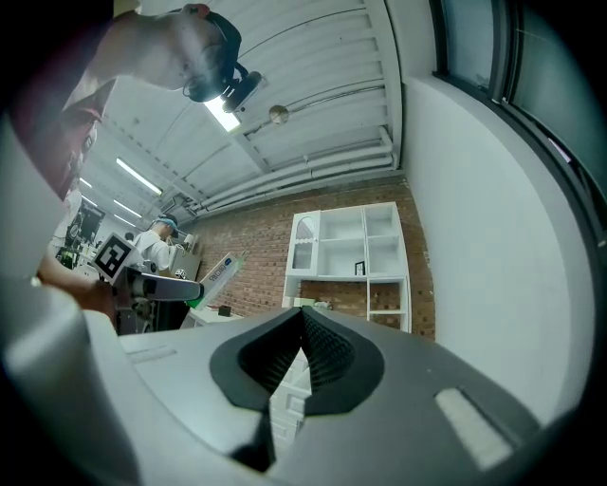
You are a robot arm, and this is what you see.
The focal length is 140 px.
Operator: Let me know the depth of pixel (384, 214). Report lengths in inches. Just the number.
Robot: 50.1
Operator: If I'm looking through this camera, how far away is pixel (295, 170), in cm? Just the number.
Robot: 164.0
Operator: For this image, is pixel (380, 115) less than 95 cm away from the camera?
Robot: Nope
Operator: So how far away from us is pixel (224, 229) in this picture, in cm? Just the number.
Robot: 252.7
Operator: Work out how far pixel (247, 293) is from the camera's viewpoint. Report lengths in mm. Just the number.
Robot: 1745
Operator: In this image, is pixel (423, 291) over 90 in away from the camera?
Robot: Nope
